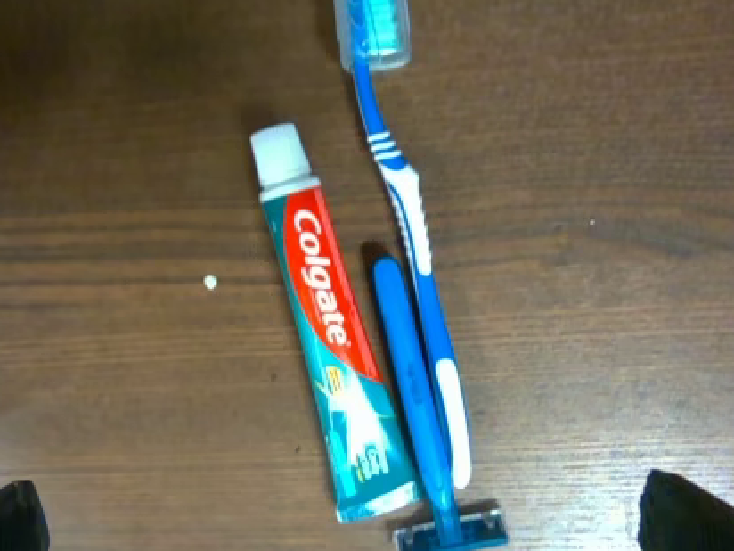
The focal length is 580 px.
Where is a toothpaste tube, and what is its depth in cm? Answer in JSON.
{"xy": [371, 464], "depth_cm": 20.9}
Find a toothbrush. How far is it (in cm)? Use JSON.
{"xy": [367, 52], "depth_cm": 19.2}
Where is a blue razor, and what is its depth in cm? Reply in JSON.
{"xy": [458, 534], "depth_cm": 21.5}
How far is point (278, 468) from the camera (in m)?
0.23
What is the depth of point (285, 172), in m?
0.19
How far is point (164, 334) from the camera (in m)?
0.22
